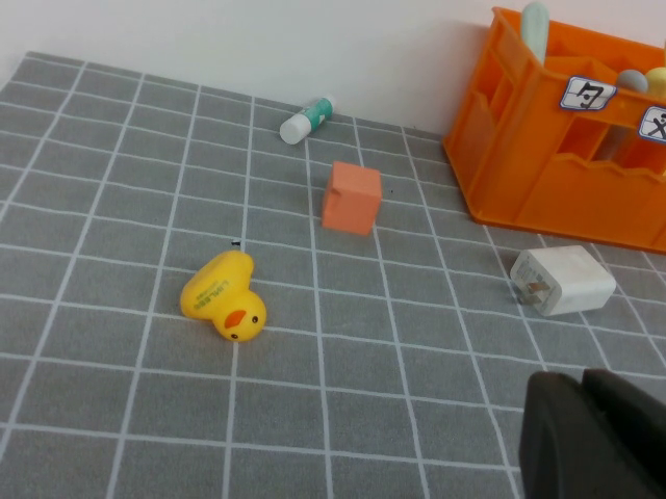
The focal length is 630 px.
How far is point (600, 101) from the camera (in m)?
0.448
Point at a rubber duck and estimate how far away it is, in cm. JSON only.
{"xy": [215, 295], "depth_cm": 33.6}
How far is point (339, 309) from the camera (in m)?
0.398
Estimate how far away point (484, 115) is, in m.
0.525
